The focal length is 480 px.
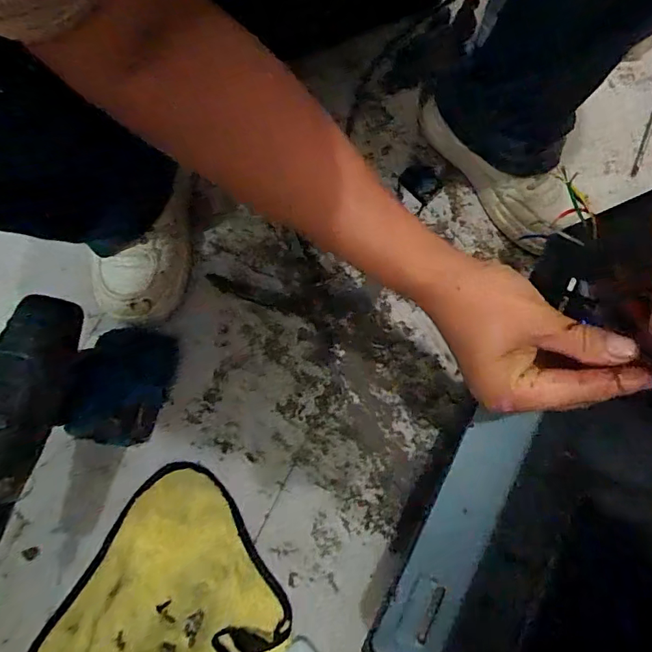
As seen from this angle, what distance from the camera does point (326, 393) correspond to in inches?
22.59

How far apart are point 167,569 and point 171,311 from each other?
0.273m

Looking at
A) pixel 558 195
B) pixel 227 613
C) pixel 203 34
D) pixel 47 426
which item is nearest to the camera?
pixel 203 34

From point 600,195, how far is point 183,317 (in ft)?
1.762

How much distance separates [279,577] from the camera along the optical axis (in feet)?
1.842

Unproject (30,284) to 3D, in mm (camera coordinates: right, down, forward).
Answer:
(-369, -58, 656)

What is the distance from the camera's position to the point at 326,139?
26.1 cm

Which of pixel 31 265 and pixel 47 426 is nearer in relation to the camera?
pixel 47 426

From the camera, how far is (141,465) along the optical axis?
0.575m

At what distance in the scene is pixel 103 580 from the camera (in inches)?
22.11

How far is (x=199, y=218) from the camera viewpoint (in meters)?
0.588

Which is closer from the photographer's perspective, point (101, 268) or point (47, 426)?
point (47, 426)

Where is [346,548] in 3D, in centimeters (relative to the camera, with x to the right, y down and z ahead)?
(2.5, 23.7, 55.7)

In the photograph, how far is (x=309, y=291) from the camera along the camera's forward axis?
1.908 feet

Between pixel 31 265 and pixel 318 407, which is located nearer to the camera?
pixel 318 407

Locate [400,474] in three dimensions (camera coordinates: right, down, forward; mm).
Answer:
(86, 163, 559)

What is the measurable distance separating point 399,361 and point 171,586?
33.8 cm

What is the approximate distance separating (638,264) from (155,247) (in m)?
0.462

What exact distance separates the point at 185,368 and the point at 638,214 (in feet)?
1.573

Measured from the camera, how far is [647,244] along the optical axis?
27.4 centimetres

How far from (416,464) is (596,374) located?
1.162ft

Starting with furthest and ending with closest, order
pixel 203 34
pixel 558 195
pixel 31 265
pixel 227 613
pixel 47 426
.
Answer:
pixel 31 265, pixel 227 613, pixel 558 195, pixel 47 426, pixel 203 34

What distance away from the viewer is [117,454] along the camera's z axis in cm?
56.9
